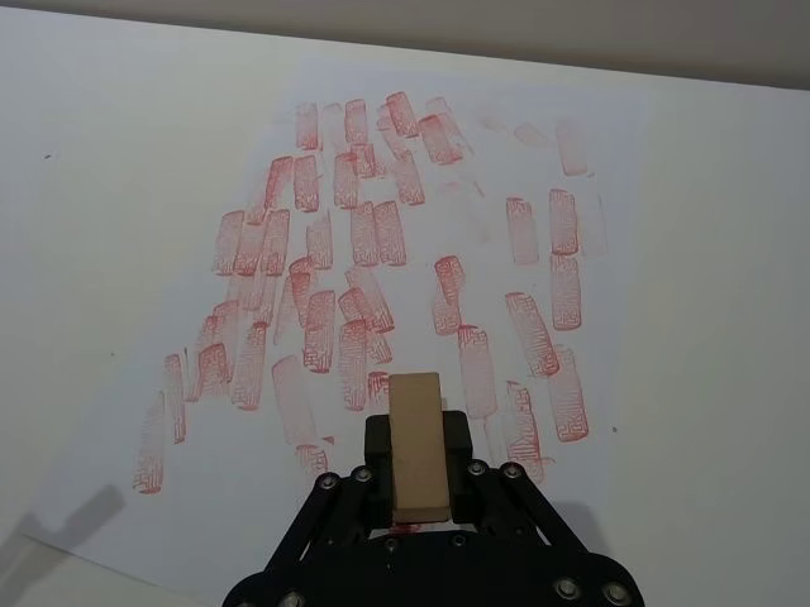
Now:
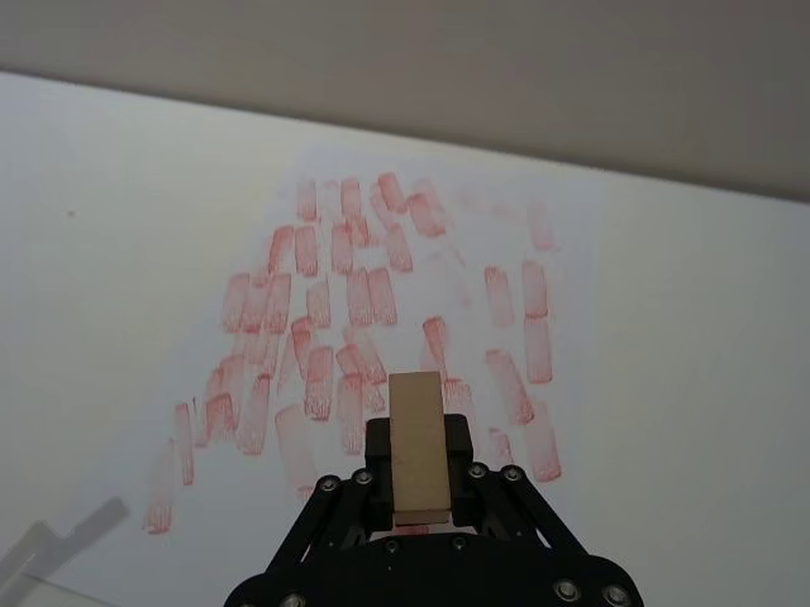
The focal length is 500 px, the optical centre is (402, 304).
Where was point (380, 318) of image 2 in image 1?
[387, 257]
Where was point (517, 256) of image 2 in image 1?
[544, 183]
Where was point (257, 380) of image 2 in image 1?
[253, 327]
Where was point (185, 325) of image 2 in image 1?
[175, 269]
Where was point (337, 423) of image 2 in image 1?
[338, 375]
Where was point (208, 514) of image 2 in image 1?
[201, 472]
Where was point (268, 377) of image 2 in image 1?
[265, 325]
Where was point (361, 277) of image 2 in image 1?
[366, 212]
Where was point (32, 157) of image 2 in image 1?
out of view
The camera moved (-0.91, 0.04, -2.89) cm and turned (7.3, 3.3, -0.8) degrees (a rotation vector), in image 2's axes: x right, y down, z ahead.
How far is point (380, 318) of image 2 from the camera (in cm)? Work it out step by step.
Match in image 1: (387, 257)
Lens distortion: small
Corrected for the turn = (387, 257) rotated by (-7.3, -3.3, 0.8) degrees = (358, 320)
Parallax in x = 358 - 380 = -22 px
Pixels from centre = 358 - 402 = -44 px
Depth = (focal length * move right - pixels from centre * move ahead) / parallax = (500 * (-0.91) - (-44) * (-2.89)) / (-22) = (-455 - 127.16) / (-22) = -582.16 / (-22) = 26.5 cm
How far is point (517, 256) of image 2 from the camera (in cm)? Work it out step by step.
Match in image 1: (544, 183)
Lens distortion: small
Corrected for the turn = (544, 183) rotated by (-7.3, -3.3, 0.8) degrees = (512, 252)
Parallax in x = 512 - 517 = -5 px, too small to triangulate
Depth by eye: about 29.5 cm
